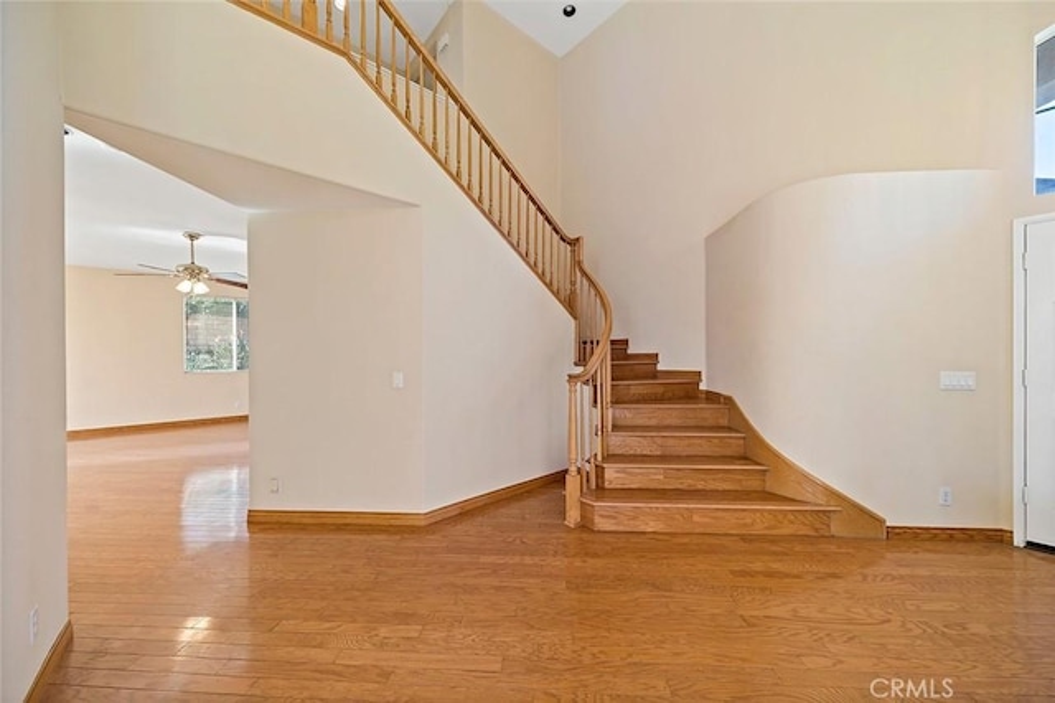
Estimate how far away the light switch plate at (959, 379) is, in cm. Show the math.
Endpoints: (938, 381), (976, 381)
Physical size ≈ 24.4 cm
Apparent size = 976 − 938 = 38 px
Focal length ≈ 500 px
Distance from the camera = focal length × physical size ÷ apparent size = 500 × 24.4 ÷ 38 = 321.1 cm
